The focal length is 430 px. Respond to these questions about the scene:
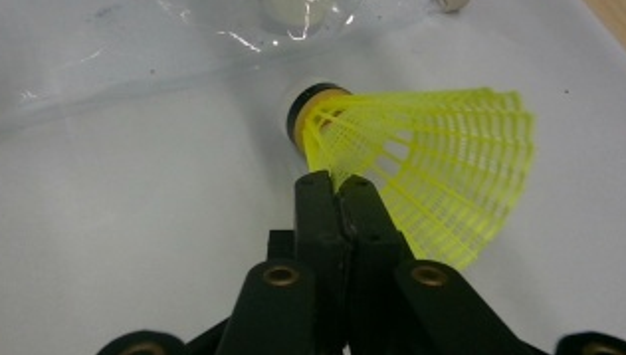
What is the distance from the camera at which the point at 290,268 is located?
0.07 m

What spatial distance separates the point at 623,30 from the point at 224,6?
0.753ft

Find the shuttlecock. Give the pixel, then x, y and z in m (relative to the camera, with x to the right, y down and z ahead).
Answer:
[430, 169], at (0.036, -0.002, 0.134)

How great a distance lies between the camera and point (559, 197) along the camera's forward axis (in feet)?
0.59

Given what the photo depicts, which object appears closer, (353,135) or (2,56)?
(353,135)

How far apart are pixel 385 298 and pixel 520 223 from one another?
0.12 meters

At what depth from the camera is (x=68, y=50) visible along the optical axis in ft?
0.55

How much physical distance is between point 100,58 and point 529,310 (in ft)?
0.62

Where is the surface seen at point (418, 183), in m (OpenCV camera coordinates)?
(0.033, 0.002, 0.137)

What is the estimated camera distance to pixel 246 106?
172mm

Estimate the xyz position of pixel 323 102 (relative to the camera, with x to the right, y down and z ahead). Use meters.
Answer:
(0.003, -0.023, 0.134)

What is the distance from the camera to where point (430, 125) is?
0.13 m

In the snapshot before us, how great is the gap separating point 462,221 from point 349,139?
0.04 meters

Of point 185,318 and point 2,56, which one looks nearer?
point 185,318

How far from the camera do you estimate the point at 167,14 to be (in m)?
0.18

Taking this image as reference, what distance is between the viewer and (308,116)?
0.450 feet

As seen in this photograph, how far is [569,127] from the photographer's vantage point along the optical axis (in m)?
0.20

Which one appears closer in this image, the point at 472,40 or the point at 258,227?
the point at 258,227
